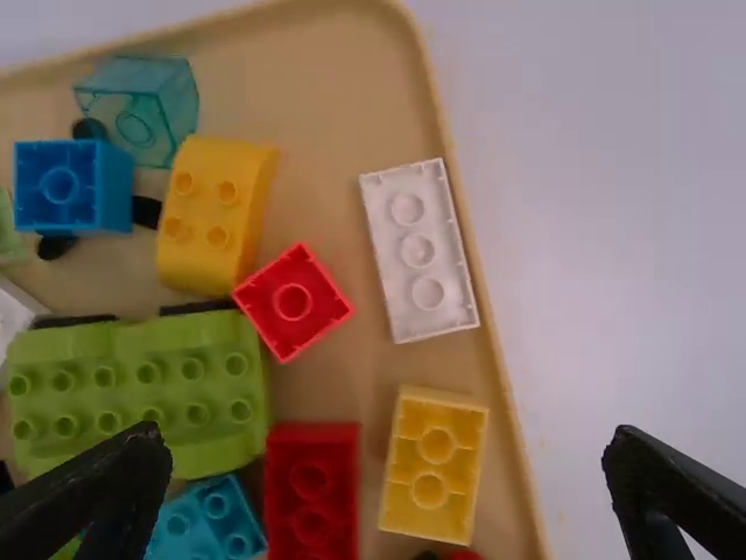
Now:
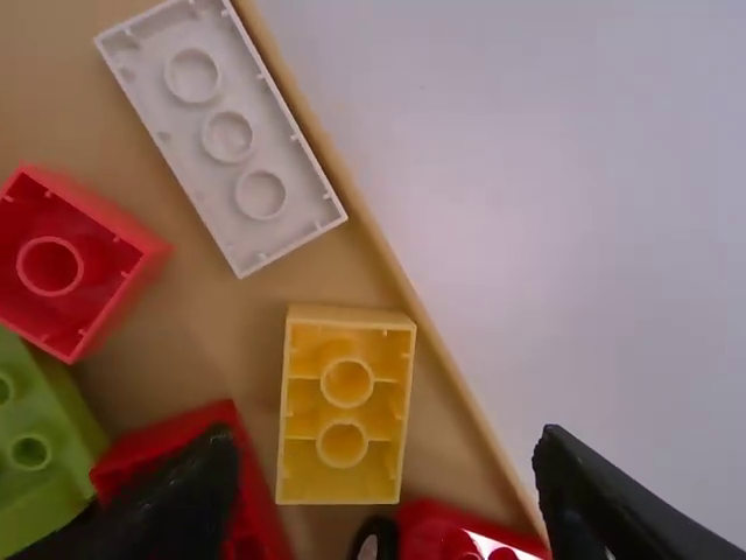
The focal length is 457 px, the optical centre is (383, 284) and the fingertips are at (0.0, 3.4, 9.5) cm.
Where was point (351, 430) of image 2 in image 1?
[435, 481]
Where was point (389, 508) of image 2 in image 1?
[449, 547]
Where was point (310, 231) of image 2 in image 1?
[452, 326]
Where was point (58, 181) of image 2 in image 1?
[315, 255]
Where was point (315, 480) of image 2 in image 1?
[406, 515]
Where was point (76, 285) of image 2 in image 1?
[302, 318]
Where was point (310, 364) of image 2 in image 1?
[412, 428]
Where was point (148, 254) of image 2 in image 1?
[351, 312]
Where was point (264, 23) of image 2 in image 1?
[461, 188]
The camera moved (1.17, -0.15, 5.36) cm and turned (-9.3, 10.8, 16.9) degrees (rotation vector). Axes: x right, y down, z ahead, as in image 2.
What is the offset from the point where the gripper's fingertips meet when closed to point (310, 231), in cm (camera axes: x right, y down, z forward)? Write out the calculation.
Same point in image 1: (452, 326)
Lens distortion: small
Without the rotation = (452, 326) rotated by (9.3, -10.8, -16.9) degrees = (365, 243)
Disparity in x = 365 - 310 = 55 px
Pixels from centre = 365 - 383 = -18 px
Depth = (focal length * move right - pixels from centre * move ahead) / disparity = (457 * 1.17 - (-18) * 5.36) / 55 = (534.69 - (-96.48)) / 55 = 631.17 / 55 = 11.5 cm
Right of the camera = (x - centre x) * depth / focal length = (310 - 383) * 11.5 / 457 = -1.8 cm
Down from the camera = (y - centre y) * depth / focal length = (231 - 284) * 11.5 / 457 = -1.3 cm
From the fingertips = (right, down, depth) - fingertips = (-1.8, -1.3, 11.5) - (0.0, 3.4, 9.5) = (-1.8, -4.7, 2.0) cm
Between the fingers? no
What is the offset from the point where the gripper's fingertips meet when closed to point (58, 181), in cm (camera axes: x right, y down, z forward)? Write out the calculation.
Same point in image 1: (315, 255)
Lens distortion: small
Without the rotation = (315, 255) rotated by (9.3, -10.8, -16.9) degrees = (205, 213)
Disparity in x = 205 - 58 = 147 px
Pixels from centre = 205 - 383 = -178 px
Depth = (focal length * move right - pixels from centre * move ahead) / disparity = (457 * 1.17 - (-178) * 5.36) / 147 = (534.69 - (-954.08)) / 147 = 1488.77 / 147 = 10.1 cm
Right of the camera = (x - centre x) * depth / focal length = (58 - 383) * 10.1 / 457 = -7.2 cm
Down from the camera = (y - centre y) * depth / focal length = (181 - 284) * 10.1 / 457 = -2.3 cm
From the fingertips = (right, down, depth) - fingertips = (-7.2, -2.3, 10.1) - (0.0, 3.4, 9.5) = (-7.2, -5.7, 0.6) cm
Between the fingers? no
